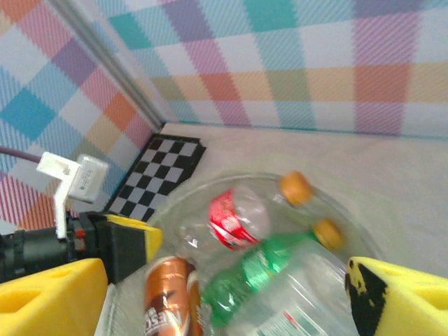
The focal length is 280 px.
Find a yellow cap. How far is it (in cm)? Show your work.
Position in the image: (296, 189)
Edge pixels: (286, 174), (305, 202)
Apparent span = √((305 - 286)² + (202 - 174)²) = 34 px
Physical span ≈ 3.0 cm
Depth = focal length × physical span / apparent span = 280 × 3.0 / 34 = 24.7 cm
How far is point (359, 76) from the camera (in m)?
0.507
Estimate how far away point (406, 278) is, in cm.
7.3
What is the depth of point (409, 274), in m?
0.075
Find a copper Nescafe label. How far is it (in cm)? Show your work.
Position in the image: (171, 290)
Edge pixels: (145, 296), (199, 296)
Apparent span = 199 - 145 = 54 px
Physical span ≈ 5.5 cm
Depth = focal length × physical span / apparent span = 280 × 5.5 / 54 = 28.5 cm
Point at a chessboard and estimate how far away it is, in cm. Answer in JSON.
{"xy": [169, 160], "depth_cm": 73.1}
